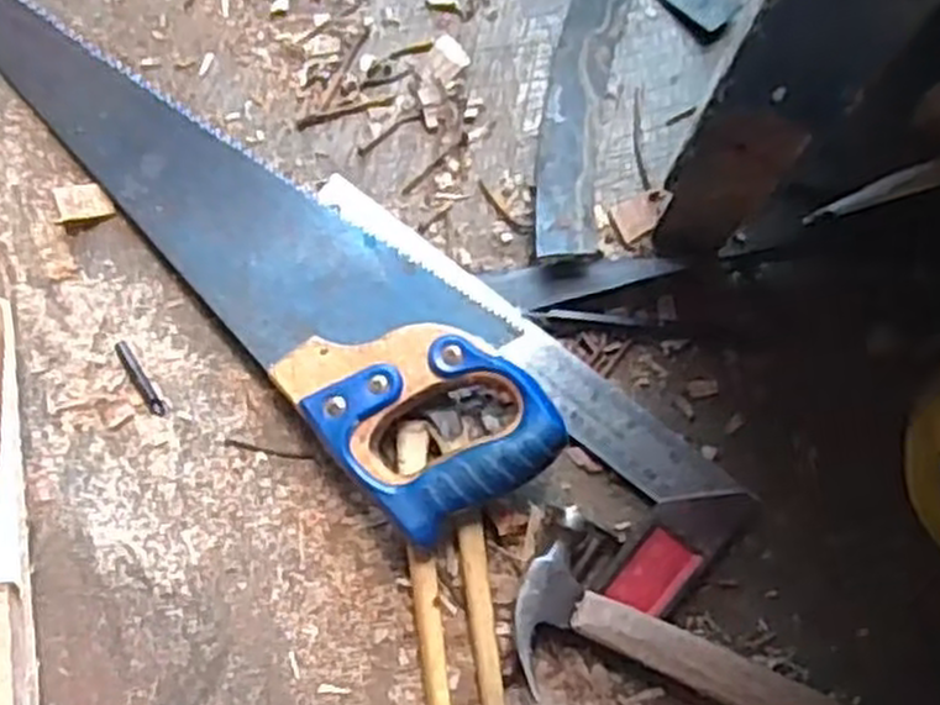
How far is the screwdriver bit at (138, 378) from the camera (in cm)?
58.8
